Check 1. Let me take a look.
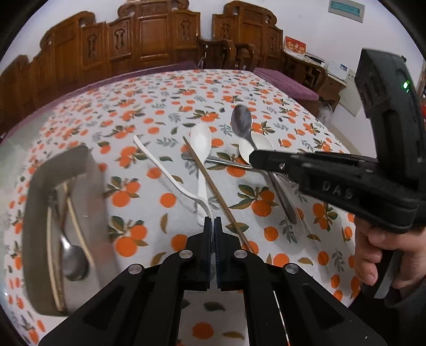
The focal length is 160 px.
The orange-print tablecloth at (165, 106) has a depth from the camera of 0.334 metres.
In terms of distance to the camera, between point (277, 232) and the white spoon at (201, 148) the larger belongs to the white spoon at (201, 148).
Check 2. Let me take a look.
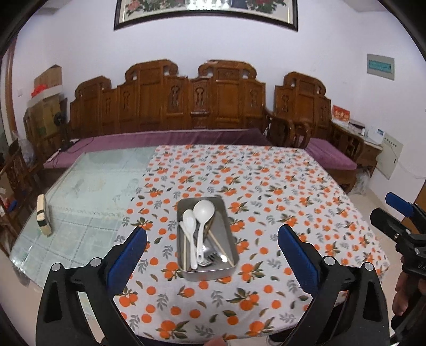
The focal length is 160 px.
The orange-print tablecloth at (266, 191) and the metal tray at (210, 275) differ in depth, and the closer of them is the metal tray.
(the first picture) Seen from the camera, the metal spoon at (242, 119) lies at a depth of 0.162 metres.
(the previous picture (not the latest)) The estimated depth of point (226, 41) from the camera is 0.565 metres.
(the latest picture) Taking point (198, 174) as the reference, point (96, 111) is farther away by 0.632 metres.
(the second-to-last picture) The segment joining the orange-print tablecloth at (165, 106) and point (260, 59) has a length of 1.295 metres.
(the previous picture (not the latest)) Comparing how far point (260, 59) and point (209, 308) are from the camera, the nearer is point (209, 308).
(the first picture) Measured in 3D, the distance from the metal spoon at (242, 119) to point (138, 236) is 0.172 metres.
